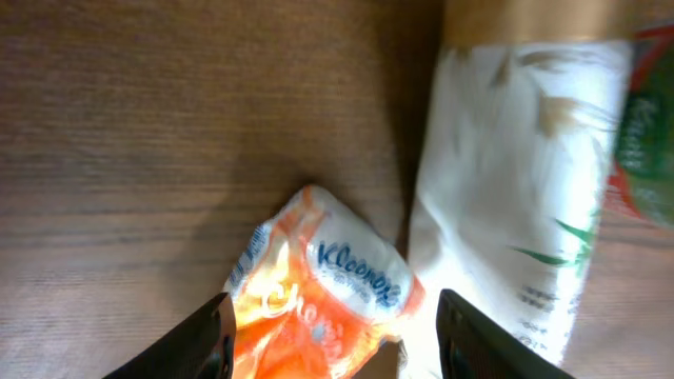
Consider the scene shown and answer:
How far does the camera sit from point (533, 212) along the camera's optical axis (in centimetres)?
9.3

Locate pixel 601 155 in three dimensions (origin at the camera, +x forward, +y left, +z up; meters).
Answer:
(0.088, -0.069, 0.009)

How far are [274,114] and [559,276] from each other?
10.1cm

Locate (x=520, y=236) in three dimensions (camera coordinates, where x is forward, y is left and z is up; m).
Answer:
(0.097, -0.052, -0.013)

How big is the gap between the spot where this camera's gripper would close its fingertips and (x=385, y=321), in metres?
0.021

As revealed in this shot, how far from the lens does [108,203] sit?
0.115m

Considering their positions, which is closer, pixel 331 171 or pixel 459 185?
pixel 459 185

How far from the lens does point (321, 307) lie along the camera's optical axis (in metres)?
0.110

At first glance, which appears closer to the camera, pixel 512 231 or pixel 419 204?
pixel 512 231

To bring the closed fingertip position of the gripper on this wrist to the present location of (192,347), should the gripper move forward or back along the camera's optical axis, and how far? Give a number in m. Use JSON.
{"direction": "back", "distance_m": 0.028}

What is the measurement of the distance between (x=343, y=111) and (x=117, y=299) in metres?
0.107

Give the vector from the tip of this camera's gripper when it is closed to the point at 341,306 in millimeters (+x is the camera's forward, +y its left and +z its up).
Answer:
(13, -2, -3)

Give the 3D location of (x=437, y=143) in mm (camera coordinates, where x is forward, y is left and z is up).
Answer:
(107, -31, 15)

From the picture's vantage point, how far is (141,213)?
0.387 ft

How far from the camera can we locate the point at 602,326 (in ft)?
0.555

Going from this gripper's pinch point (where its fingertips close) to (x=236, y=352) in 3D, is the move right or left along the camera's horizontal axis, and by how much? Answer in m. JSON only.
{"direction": "left", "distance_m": 0.033}

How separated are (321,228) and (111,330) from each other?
0.092 m

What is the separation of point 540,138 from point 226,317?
0.092m

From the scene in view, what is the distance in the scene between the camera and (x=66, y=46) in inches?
4.06

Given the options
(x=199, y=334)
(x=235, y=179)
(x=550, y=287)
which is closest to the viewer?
(x=199, y=334)

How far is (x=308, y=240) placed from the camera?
0.342ft

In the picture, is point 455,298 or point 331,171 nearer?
point 455,298

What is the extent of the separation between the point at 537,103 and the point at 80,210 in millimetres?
142

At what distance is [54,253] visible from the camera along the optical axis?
11.6 centimetres

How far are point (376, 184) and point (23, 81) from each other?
0.118m

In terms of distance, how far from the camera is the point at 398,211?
0.443ft

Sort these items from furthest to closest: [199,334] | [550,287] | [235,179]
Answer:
[235,179] > [550,287] > [199,334]
